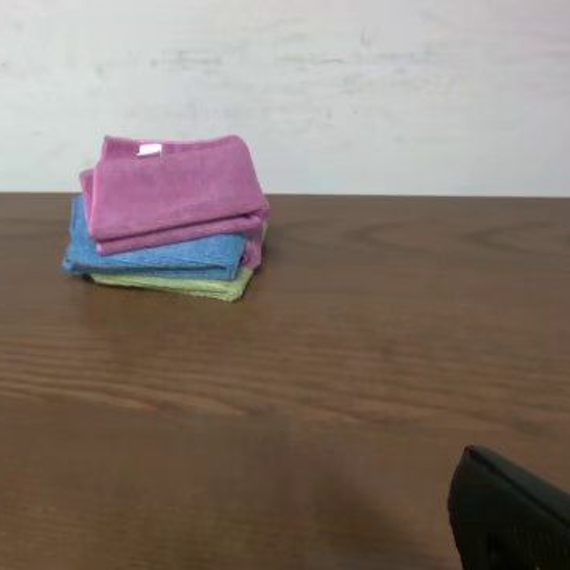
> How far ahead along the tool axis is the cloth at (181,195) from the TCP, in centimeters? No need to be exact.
34 centimeters.
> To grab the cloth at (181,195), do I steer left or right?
Left.
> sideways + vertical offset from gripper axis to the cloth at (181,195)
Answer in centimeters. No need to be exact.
2 centimeters left and 5 centimeters down.
